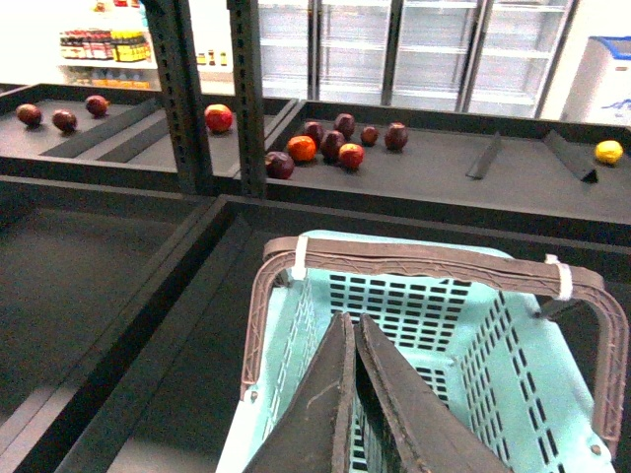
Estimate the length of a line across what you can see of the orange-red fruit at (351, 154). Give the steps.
Actual size: about 7.0 cm
Opposite edges: (351, 144), (351, 168)
Size in pixels = 168 - 144 = 24 px
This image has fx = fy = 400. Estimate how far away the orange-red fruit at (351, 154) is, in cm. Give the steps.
Distance from the camera = focal length * actual size / size in pixels = 400 * 7.0 / 24 = 116.7 cm
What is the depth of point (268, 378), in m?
0.353
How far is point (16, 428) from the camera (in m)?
0.438
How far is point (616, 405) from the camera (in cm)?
28.5
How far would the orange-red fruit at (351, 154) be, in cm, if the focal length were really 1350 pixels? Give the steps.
Distance from the camera = focal length * actual size / size in pixels = 1350 * 7.0 / 24 = 393.8 cm
